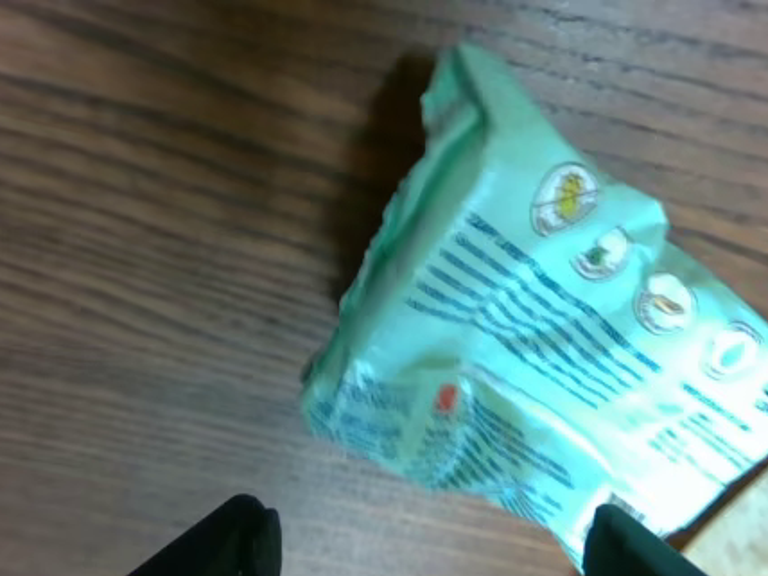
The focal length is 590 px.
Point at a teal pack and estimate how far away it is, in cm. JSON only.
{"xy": [551, 374], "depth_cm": 11.5}
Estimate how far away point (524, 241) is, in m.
0.09
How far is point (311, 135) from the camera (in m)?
0.12
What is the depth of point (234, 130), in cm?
11.5
